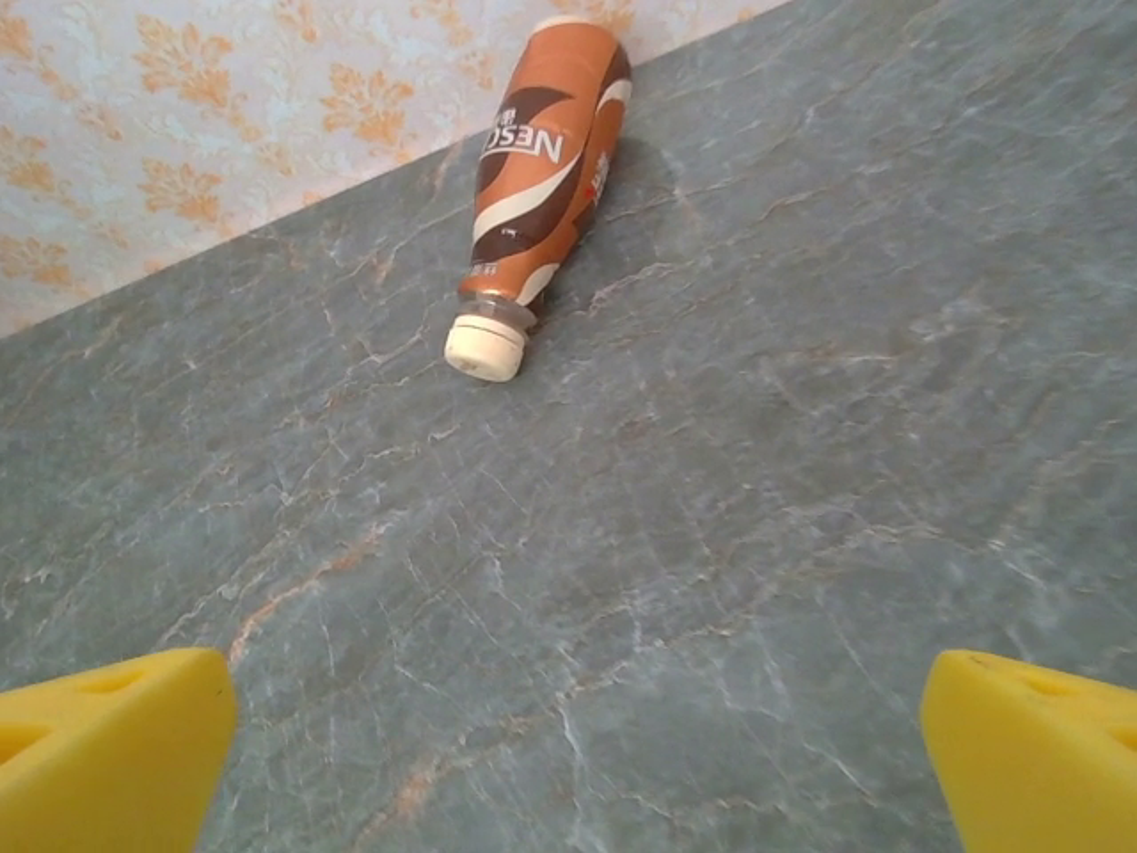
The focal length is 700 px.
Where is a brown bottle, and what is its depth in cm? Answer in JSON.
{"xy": [551, 146], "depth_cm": 29.2}
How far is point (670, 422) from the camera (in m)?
0.268
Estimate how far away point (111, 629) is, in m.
0.336
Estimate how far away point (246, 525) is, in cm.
33.2
